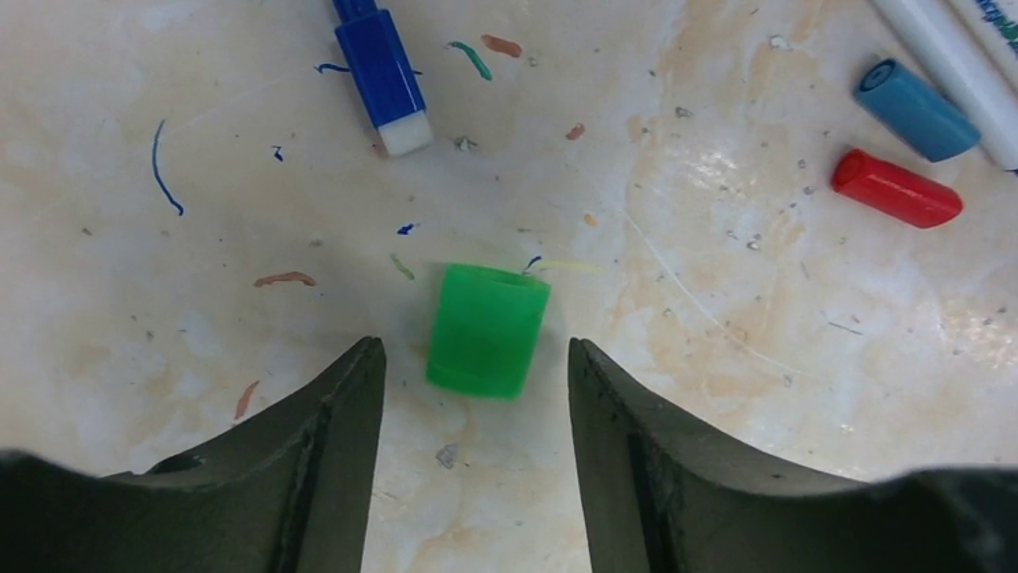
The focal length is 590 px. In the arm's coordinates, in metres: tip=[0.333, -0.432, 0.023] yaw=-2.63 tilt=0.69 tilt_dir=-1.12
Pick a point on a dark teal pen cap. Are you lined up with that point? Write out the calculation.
Dark teal pen cap: pixel (896, 95)
Spot straight below the gripper: (476, 354)
Offset right in the picture ~ 0.106 m
Offset up in the picture ~ 0.066 m
Picture right, in the arm's axes = (cos(yaw), sin(yaw)) = (cos(-2.63), sin(-2.63)) = (-0.872, -0.490)
Picture up, in the arm's axes = (-sin(yaw), cos(yaw)) = (0.490, -0.872)
Move = offset right * picture right + offset up * picture up = 0.106 * (-0.872, -0.490) + 0.066 * (0.490, -0.872) = (-0.060, -0.109) m
Goal = tip + move = (0.333, -0.432) + (-0.060, -0.109) = (0.273, -0.541) m
Length of the move = sqrt((-0.060)**2 + (-0.109)**2) = 0.124 m
Lined up (within 0.02 m)? 0.124 >= 0.02, so no
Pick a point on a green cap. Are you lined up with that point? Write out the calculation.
Green cap: pixel (493, 299)
Spot straight below the gripper: (476, 354)
Offset right in the picture ~ 0.003 m
Offset up in the picture ~ 0.016 m
Picture right, in the arm's axes = (cos(yaw), sin(yaw)) = (cos(-2.63), sin(-2.63)) = (-0.872, -0.490)
Picture up, in the arm's axes = (-sin(yaw), cos(yaw)) = (0.490, -0.872)
Move = offset right * picture right + offset up * picture up = 0.003 * (-0.872, -0.490) + 0.016 * (0.490, -0.872) = (0.005, -0.015) m
Goal = tip + move = (0.333, -0.432) + (0.005, -0.015) = (0.338, -0.447) m
Length of the move = sqrt(0.005**2 + (-0.015)**2) = 0.016 m
Lined up (within 0.02 m)? 0.016 < 0.02, so yes
